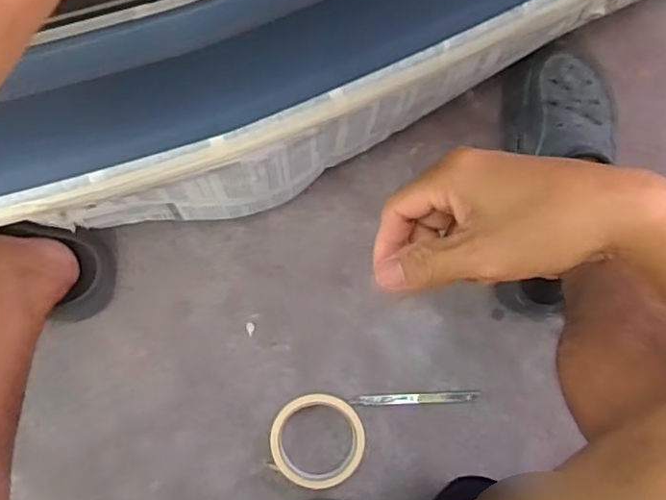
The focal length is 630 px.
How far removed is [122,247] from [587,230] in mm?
511

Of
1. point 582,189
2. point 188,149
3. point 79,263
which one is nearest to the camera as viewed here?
point 582,189

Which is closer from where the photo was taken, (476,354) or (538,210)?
(538,210)

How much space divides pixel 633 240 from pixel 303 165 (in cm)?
34.5

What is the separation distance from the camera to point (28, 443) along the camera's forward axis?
63.8 centimetres

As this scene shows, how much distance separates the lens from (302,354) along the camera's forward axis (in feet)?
2.194

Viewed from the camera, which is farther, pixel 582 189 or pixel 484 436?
pixel 484 436

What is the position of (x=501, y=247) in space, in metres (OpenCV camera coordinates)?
(0.085, 0.000, 0.316)

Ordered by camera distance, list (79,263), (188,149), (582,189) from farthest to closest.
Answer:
(79,263), (188,149), (582,189)

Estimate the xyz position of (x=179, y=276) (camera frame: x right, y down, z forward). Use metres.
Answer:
(-0.165, 0.030, 0.679)

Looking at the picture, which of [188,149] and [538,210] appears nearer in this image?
[538,210]

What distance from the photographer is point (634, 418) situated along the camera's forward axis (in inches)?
14.22

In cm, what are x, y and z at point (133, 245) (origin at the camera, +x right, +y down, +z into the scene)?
(-21.3, -0.3, 67.8)

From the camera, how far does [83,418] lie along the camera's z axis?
65.2cm

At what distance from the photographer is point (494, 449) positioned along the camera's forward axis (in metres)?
0.670

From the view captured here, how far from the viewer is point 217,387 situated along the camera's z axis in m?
0.654

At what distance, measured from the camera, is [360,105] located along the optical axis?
520 millimetres

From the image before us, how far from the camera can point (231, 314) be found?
0.671 m

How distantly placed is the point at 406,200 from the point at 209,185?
0.833ft

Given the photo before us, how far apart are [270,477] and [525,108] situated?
0.469 m

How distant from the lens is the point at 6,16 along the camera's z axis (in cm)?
10.2

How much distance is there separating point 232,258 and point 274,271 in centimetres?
4.8

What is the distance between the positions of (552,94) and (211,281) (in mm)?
405
